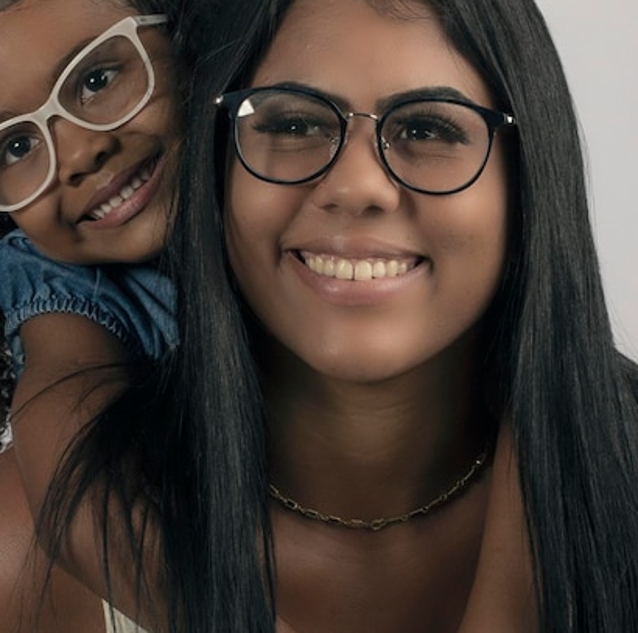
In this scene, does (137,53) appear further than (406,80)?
Yes

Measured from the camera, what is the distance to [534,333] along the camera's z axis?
7.68 ft

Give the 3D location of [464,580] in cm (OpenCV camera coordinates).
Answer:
(21, 38, 258)

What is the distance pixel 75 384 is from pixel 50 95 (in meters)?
0.48

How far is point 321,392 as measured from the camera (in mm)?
2446

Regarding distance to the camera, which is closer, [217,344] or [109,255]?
[217,344]

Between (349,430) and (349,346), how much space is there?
238 millimetres

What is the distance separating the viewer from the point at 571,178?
2.33 metres

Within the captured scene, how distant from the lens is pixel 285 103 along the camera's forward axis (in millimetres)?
2235

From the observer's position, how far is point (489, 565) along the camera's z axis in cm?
238

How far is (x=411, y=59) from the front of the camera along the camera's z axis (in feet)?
7.28

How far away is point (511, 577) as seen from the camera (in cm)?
237

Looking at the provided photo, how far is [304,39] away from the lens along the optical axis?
7.45 ft

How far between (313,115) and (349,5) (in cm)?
15

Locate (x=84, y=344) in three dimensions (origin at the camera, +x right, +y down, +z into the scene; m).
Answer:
(-0.36, 0.04, 2.75)

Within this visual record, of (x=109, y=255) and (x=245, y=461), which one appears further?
(x=109, y=255)

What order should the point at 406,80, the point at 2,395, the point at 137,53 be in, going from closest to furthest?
1. the point at 406,80
2. the point at 137,53
3. the point at 2,395

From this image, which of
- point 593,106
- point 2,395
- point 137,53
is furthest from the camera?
point 593,106

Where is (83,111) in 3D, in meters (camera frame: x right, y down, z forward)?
(-0.36, -0.32, 2.76)

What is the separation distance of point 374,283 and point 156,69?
0.72m

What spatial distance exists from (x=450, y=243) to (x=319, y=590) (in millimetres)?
585

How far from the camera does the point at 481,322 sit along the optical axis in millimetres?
2470

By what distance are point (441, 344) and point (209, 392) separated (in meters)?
0.31
